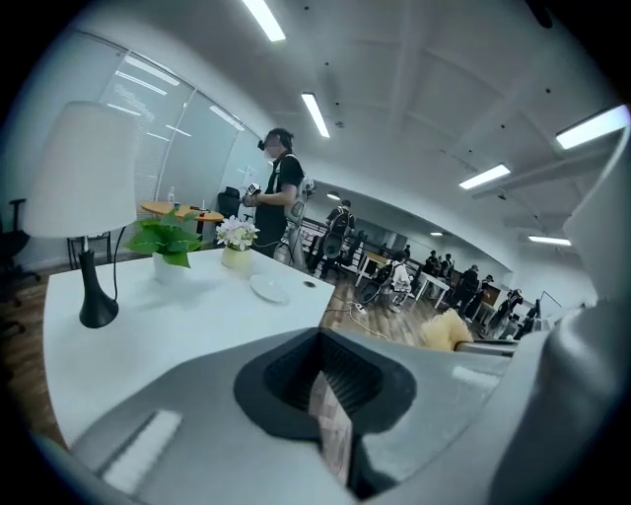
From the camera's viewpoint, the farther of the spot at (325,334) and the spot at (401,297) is the spot at (401,297).
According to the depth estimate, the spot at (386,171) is 10.1 feet from the camera.
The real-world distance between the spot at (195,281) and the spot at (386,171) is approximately 13.0 feet.
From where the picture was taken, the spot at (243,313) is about 1.2 feet away.
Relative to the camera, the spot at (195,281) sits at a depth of 1.3 feet.
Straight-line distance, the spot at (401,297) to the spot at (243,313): 9.5 feet.
